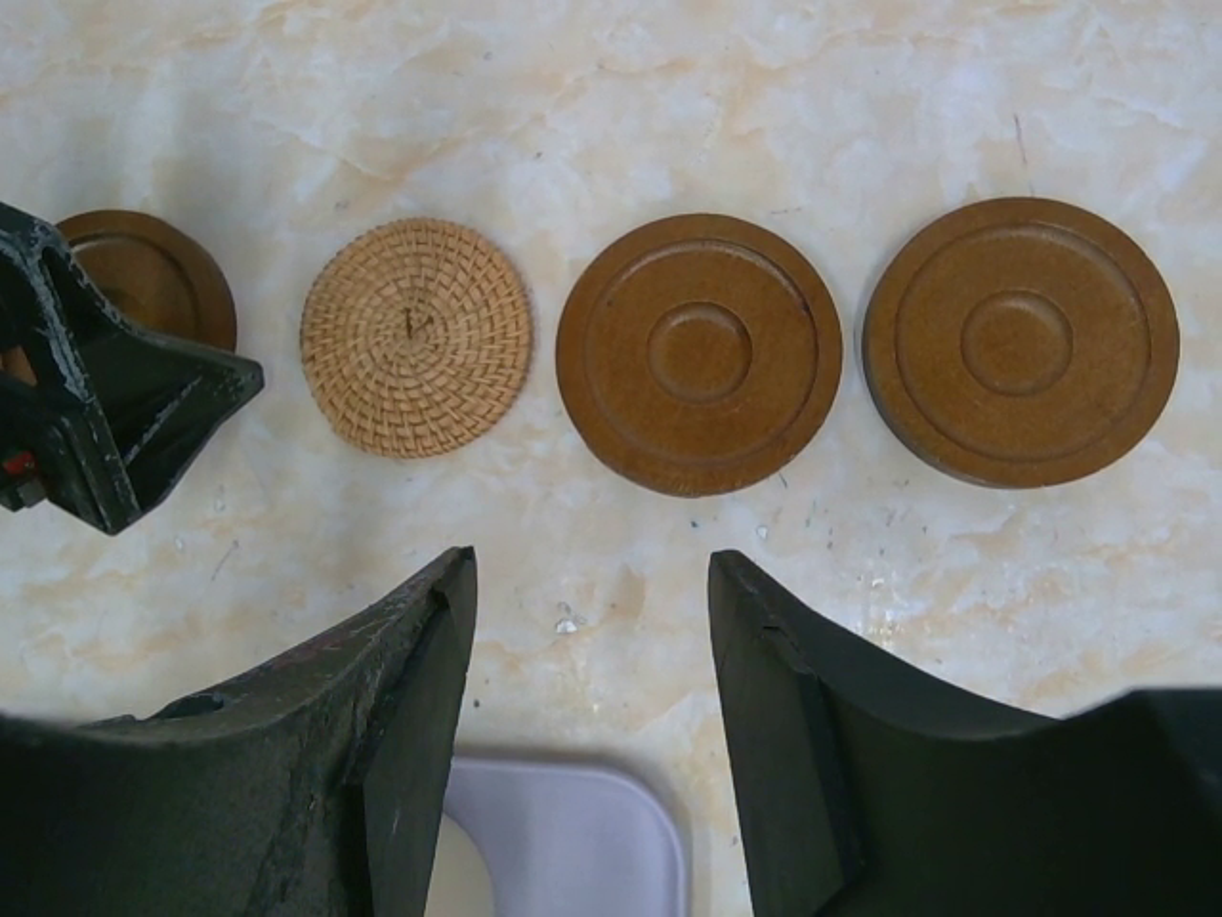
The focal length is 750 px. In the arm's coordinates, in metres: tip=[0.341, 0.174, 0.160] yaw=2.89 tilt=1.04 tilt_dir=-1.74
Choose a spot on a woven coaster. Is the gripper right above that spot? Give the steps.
Woven coaster: pixel (417, 314)
Where the gripper would land: (642, 576)
Gap right in the image ≈ -0.092 m
Gap up in the image ≈ 0.104 m
Image right, in the arm's axes = (cos(yaw), sin(yaw)) = (cos(2.89), sin(2.89)) = (-0.969, 0.249)
Image up, in the arm's axes = (-sin(yaw), cos(yaw)) = (-0.249, -0.969)
Move = gap right · image right + gap up · image up = -0.092 · (-0.969, 0.249) + 0.104 · (-0.249, -0.969) = (0.063, -0.124) m
Goal = tip + move = (0.341, 0.174) + (0.063, -0.124) = (0.404, 0.050) m
Distance to move = √(0.063² + (-0.124)²) = 0.139 m
Lined up (within 0.02 m)? 0.139 ≥ 0.02, so no
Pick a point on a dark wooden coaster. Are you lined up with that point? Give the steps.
Dark wooden coaster: pixel (1020, 344)
Where the gripper would land: (642, 576)
Gap right in the image ≈ 0.142 m
Gap up in the image ≈ 0.086 m
Image right, in the arm's axes = (cos(yaw), sin(yaw)) = (cos(2.89), sin(2.89)) = (-0.969, 0.249)
Image up, in the arm's axes = (-sin(yaw), cos(yaw)) = (-0.249, -0.969)
Move = gap right · image right + gap up · image up = 0.142 · (-0.969, 0.249) + 0.086 · (-0.249, -0.969) = (-0.159, -0.048) m
Goal = tip + move = (0.341, 0.174) + (-0.159, -0.048) = (0.182, 0.126) m
Distance to move = √((-0.159)² + (-0.048)²) = 0.166 m
Lined up (within 0.02 m)? 0.166 ≥ 0.02, so no
